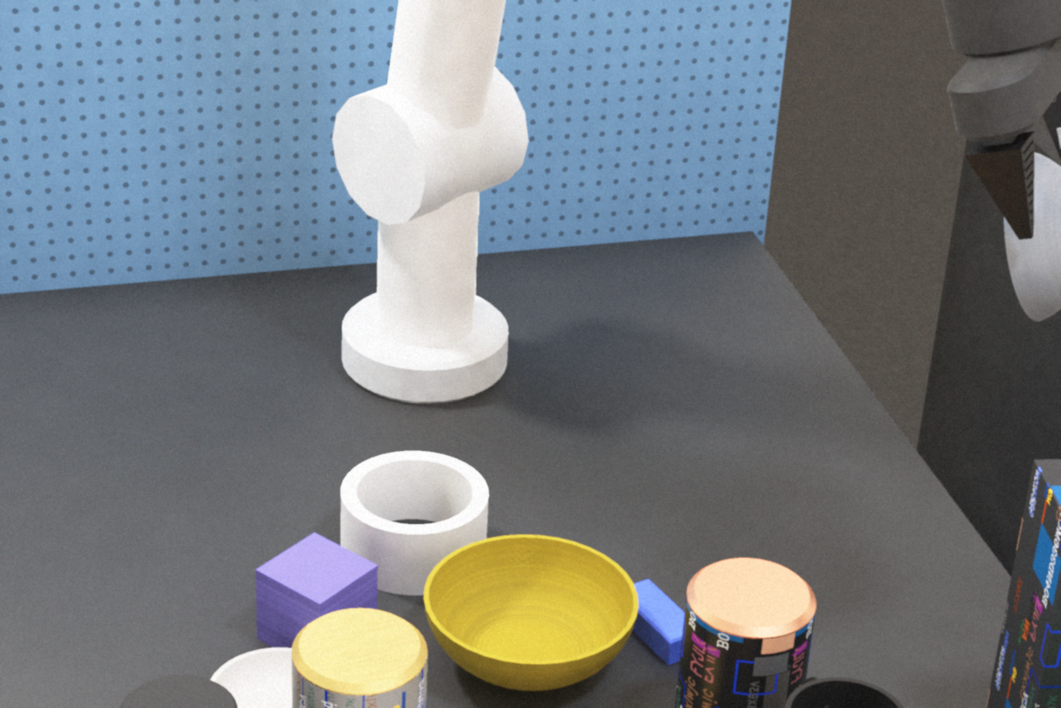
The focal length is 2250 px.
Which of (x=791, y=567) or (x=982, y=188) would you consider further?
(x=982, y=188)

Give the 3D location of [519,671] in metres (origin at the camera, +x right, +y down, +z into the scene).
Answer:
(-0.007, 0.187, 1.324)

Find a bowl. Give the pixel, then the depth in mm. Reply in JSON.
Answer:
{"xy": [530, 610], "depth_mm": 1429}

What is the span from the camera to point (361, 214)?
5.929ft

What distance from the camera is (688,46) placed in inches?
71.18

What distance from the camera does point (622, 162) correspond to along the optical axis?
6.058ft

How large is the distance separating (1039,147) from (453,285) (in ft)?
1.699

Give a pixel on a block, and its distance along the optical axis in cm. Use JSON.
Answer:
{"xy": [310, 588], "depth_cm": 136.1}

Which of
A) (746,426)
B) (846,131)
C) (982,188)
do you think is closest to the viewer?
(746,426)

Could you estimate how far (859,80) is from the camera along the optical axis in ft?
14.469

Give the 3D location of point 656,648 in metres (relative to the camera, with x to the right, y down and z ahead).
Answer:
(0.078, 0.184, 1.404)

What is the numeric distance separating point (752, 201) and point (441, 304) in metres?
0.377

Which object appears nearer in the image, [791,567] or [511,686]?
[511,686]

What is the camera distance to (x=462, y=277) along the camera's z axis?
163.3 centimetres

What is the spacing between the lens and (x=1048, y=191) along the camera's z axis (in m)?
1.230

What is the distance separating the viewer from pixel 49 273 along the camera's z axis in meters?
1.761

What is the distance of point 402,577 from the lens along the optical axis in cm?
144.1

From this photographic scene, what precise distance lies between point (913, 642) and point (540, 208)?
56.7 centimetres

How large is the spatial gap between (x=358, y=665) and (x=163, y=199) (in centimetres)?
64.7
